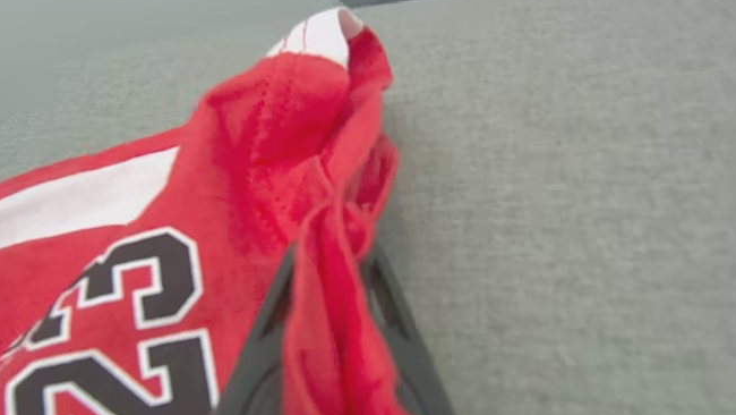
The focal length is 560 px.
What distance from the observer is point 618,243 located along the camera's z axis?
0.13 meters

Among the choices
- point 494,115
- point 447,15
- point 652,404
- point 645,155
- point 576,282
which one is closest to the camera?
point 652,404

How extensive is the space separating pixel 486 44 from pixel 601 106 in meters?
0.05

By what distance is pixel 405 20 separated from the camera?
8.78 inches

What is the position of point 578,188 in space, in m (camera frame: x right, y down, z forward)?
(0.054, -0.005, 0.145)

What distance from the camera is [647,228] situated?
13.3 cm

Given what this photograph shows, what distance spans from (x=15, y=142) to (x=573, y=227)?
23.0 cm

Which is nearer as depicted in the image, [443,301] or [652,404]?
[652,404]

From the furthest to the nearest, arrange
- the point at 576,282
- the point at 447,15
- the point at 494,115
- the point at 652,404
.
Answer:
the point at 447,15 → the point at 494,115 → the point at 576,282 → the point at 652,404

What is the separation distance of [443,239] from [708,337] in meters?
0.06

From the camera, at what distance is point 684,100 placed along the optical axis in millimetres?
159

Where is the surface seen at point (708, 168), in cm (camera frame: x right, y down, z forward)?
(8.4, -1.0, 14.1)

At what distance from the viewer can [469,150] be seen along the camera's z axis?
0.534ft

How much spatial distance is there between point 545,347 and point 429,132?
78 millimetres

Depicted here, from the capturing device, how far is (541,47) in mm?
191

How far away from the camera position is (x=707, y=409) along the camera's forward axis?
10.4cm

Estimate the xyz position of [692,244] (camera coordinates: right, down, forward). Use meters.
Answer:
(0.073, 0.008, 0.127)

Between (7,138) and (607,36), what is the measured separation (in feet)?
0.81

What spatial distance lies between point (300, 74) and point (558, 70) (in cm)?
9.2

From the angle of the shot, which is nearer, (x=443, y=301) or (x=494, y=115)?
(x=443, y=301)

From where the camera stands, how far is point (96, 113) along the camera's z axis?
23.4cm

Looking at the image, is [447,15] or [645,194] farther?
[447,15]

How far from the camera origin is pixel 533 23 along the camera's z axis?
0.20 meters
